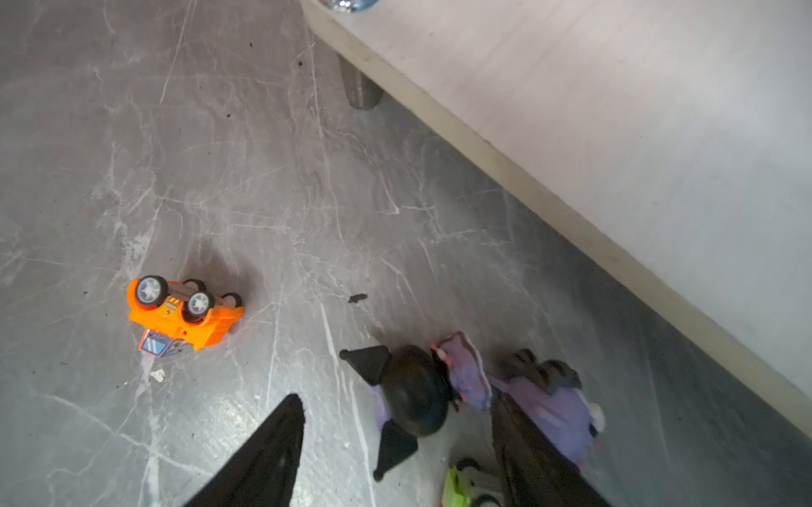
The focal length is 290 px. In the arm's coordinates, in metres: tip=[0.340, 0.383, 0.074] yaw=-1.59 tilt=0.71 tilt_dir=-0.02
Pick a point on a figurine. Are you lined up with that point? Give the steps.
Figurine: pixel (413, 396)
Where the gripper would land if lowered vertically: (393, 388)
Offset right in the picture ≈ 0.008 m
Offset up in the picture ≈ -0.003 m
Picture right, in the arm's axes = (cos(yaw), sin(yaw)) = (cos(-1.59), sin(-1.59)) = (-0.019, -1.000)
Picture up, in the arm's axes = (-sin(yaw), cos(yaw)) = (1.000, -0.019)
Move = offset right · picture right + offset up · picture up = 0.008 · (-0.019, -1.000) + (-0.003) · (1.000, -0.019) = (-0.003, -0.008) m
Target = tip + move = (0.340, 0.383) + (-0.003, -0.008) = (0.337, 0.375) m
Distance to move = √((-0.003)² + (-0.008)²) = 0.009 m
Lined up (within 0.02 m)? 0.009 < 0.02, so yes
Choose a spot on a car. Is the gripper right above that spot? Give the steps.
Car: pixel (180, 313)
Where the gripper would land if lowered vertically: (393, 388)
Offset right in the picture ≈ -0.098 m
Offset up in the picture ≈ 0.030 m
Picture right, in the arm's axes = (cos(yaw), sin(yaw)) = (cos(-1.59), sin(-1.59)) = (-0.019, -1.000)
Picture up, in the arm's axes = (-sin(yaw), cos(yaw)) = (1.000, -0.019)
Move = offset right · picture right + offset up · picture up = -0.098 · (-0.019, -1.000) + 0.030 · (1.000, -0.019) = (0.032, 0.097) m
Target = tip + move = (0.340, 0.383) + (0.032, 0.097) = (0.372, 0.480) m
Distance to move = √(0.032² + 0.097²) = 0.102 m
Lined up (within 0.02 m)? 0.102 ≥ 0.02, so no
